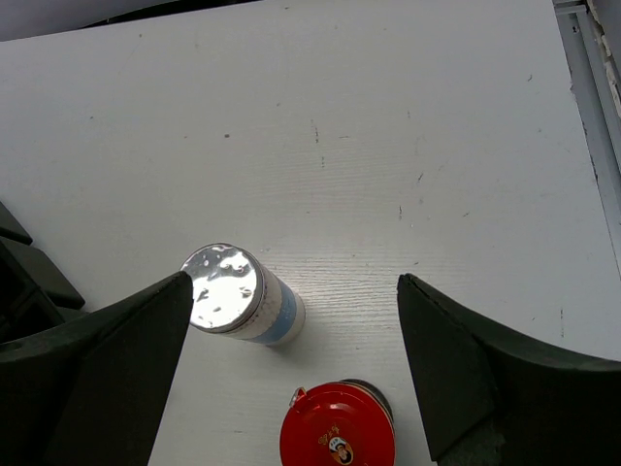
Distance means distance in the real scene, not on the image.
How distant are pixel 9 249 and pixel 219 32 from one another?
37.3 cm

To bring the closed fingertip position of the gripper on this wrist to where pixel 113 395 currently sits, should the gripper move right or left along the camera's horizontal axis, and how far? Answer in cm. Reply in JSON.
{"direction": "left", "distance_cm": 4.1}

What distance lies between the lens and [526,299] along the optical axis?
0.340 m

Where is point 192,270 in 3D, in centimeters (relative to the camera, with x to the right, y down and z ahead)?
(-7.7, 2.1, 24.7)

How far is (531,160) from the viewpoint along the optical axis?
14.99 inches

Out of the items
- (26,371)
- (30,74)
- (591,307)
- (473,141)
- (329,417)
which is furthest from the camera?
(30,74)

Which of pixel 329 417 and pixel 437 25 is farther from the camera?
pixel 437 25

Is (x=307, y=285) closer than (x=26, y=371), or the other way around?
(x=26, y=371)

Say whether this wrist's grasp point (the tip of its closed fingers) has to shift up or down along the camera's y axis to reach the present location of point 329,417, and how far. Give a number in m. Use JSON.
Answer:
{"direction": "down", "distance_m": 0.084}

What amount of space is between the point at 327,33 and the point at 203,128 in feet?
0.657

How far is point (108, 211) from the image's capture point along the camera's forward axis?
459 millimetres

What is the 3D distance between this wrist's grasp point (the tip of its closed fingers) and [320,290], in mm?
233

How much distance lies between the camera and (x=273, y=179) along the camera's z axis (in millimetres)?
430

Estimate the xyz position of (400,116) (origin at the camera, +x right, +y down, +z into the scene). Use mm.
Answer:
(100, -138, 425)

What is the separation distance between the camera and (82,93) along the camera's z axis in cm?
53.2

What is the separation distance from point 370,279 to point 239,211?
163 mm

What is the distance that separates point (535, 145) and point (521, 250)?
0.381ft

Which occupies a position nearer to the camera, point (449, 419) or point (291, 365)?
point (449, 419)

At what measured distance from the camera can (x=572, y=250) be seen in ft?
1.134

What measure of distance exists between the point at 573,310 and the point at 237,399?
316 mm

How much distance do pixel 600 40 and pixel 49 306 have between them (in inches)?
25.88

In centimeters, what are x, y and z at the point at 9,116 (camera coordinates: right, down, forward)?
(-43.8, -17.7, 54.6)

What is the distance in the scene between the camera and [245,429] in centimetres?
35.0

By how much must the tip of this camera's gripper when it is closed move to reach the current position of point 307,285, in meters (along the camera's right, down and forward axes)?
(0.002, 0.031, 0.234)

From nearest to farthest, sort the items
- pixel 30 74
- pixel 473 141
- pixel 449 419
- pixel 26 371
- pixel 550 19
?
1. pixel 26 371
2. pixel 449 419
3. pixel 473 141
4. pixel 550 19
5. pixel 30 74

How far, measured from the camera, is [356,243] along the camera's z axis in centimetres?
38.8

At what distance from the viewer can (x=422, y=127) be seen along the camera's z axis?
0.416m
